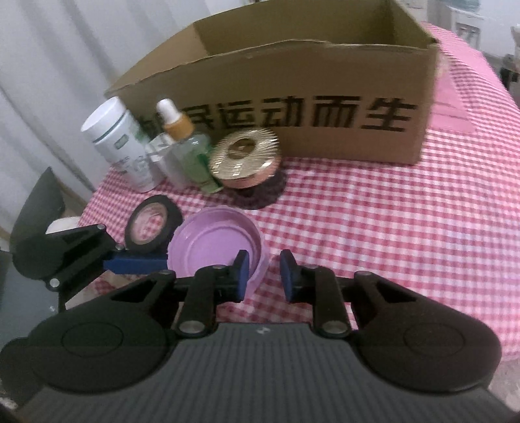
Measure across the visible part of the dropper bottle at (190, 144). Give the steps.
Real span ≈ 3.1 cm
Opposite edges: (175, 152), (208, 136)
Apparent span = √((208 − 175)² + (152 − 136)²) = 37 px
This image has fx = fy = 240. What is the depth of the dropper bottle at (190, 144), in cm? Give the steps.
Distance = focal length × real span / apparent span = 240 × 3.1 / 37 = 20.1 cm
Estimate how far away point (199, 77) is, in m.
0.168
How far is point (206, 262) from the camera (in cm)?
16.2
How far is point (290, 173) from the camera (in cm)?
21.7
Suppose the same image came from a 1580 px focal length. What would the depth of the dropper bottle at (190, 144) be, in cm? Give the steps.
Distance = focal length × real span / apparent span = 1580 × 3.1 / 37 = 132.4 cm
